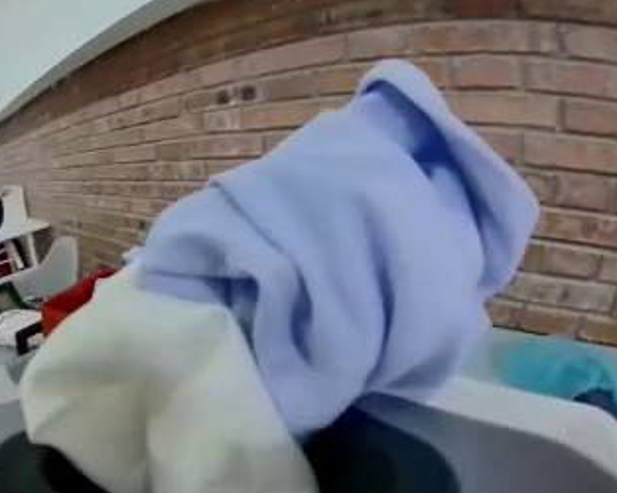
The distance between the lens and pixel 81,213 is 106.1 centimeters.
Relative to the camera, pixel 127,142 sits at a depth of 80.2 centimeters.
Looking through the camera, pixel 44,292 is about 93.3 centimeters away.
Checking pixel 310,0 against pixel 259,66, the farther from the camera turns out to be pixel 259,66.
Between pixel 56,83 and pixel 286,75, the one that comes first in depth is pixel 286,75.
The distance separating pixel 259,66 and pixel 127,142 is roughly 53.2 centimeters.
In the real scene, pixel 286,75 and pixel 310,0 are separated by 15.6 centimeters, point to point.
